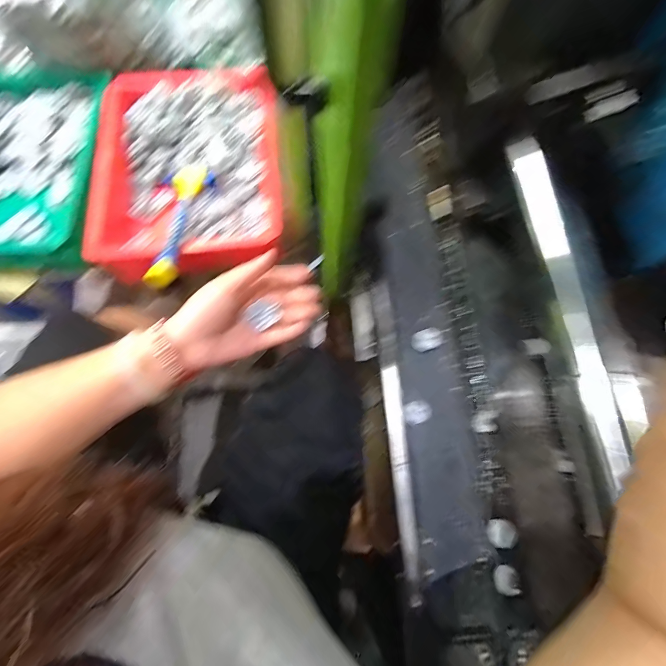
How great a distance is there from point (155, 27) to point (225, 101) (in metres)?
0.208

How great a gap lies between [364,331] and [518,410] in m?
0.240

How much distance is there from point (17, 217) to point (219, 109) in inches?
15.11

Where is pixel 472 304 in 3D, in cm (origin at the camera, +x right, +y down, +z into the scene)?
(21.1, -4.2, 51.5)

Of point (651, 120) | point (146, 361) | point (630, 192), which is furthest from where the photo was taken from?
point (630, 192)

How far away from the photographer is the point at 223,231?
55.3 centimetres

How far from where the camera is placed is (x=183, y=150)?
23.49 inches

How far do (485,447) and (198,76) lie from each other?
2.426 ft

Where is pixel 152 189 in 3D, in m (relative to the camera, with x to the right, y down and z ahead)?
(-0.316, -0.250, 0.594)

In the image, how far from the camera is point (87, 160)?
55.4cm

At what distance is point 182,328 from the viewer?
0.988 ft

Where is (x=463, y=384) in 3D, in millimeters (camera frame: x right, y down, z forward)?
(187, 73, 488)

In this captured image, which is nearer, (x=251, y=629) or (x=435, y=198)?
(x=251, y=629)

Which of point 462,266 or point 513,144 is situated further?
point 462,266

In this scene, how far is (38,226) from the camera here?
0.570 metres

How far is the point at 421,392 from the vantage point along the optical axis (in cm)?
48.8

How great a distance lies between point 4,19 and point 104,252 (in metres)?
0.371

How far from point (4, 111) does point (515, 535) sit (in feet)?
3.352

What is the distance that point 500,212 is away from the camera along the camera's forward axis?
491 millimetres

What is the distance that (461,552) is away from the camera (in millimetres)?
416

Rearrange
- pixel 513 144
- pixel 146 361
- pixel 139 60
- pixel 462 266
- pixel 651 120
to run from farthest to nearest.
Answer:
1. pixel 139 60
2. pixel 462 266
3. pixel 513 144
4. pixel 651 120
5. pixel 146 361

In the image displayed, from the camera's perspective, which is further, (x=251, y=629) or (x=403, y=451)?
(x=403, y=451)

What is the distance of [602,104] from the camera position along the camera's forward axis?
0.332m
